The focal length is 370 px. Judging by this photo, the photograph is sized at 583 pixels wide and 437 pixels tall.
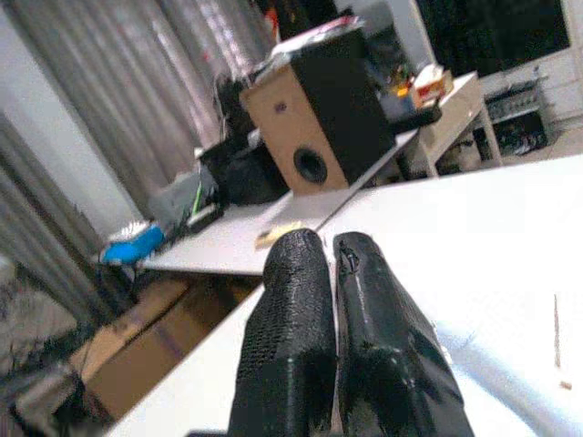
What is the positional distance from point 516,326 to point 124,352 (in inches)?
42.17

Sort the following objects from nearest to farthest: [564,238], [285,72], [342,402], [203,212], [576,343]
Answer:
[342,402] < [576,343] < [564,238] < [285,72] < [203,212]

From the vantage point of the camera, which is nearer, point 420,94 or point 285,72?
point 285,72

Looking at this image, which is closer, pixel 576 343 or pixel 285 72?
pixel 576 343

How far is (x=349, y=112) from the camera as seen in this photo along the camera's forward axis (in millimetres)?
905

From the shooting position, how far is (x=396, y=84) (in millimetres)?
1165

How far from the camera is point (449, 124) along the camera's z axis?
1178 mm

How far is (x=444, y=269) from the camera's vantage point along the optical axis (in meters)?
0.475

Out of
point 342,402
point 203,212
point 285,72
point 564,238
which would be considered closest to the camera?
point 342,402

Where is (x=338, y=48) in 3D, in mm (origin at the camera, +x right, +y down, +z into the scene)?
(111, -419, 887)

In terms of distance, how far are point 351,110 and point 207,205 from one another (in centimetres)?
66.1

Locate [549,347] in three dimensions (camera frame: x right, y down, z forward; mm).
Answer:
(203, 100, 286)

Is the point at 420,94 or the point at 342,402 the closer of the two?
the point at 342,402

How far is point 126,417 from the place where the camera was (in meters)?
0.547

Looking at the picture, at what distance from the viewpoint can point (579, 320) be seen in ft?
0.943

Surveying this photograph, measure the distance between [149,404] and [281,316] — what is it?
583 millimetres

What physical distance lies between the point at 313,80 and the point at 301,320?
33.39 inches

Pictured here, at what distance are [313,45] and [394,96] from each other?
1.230ft

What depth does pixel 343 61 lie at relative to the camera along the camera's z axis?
35.31 inches

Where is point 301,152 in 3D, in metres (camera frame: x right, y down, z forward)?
(0.021, -0.173, 0.934)

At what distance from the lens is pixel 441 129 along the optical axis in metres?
1.146

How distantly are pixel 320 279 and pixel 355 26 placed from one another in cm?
100.2

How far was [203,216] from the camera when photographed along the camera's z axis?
4.055ft
